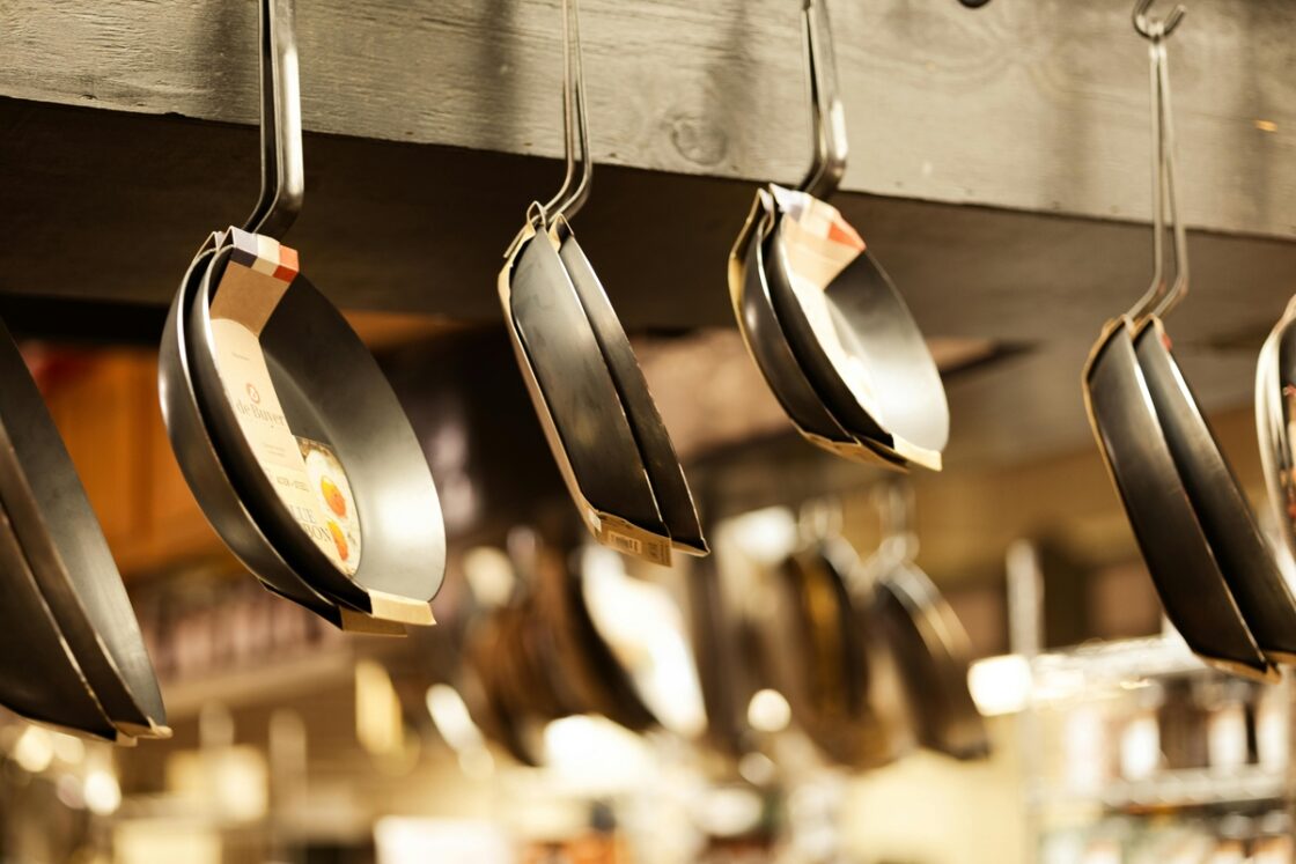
> In this image, is the black frying pan at pixel (341,422) over 0.7 meters away from the camera? (Y/N)
Y
> Which sits closer to the camera, the surface at (996,273) or the surface at (324,7), in this frame? Answer in a sentence.
The nearer to the camera, of the surface at (996,273) and the surface at (324,7), is the surface at (324,7).
> Which one is more in the foreground, the frying pan at pixel (1172,441) or the surface at (1126,243)? Answer in a sentence.
Weighing the frying pan at pixel (1172,441) against the surface at (1126,243) for camera distance, the nearer is the frying pan at pixel (1172,441).
> From this vantage point, how far off is the product label on pan at pixel (263,410), in metres? Answer in a sentence.
The product label on pan at pixel (263,410) has a depth from the camera of 1.42 meters.
> Along the viewing direction, how far away is the surface at (512,78), in metres? Tell me briefly.
The camera depth at the surface at (512,78) is 1.64 meters.
> How far apart are the product label on pan at pixel (263,410) and the frying pan at pixel (1172,441) in real space, point to point, in metres? Answer in a sentence.
The straight-line distance between the product label on pan at pixel (263,410) and the frying pan at pixel (1172,441) is 0.56 meters.
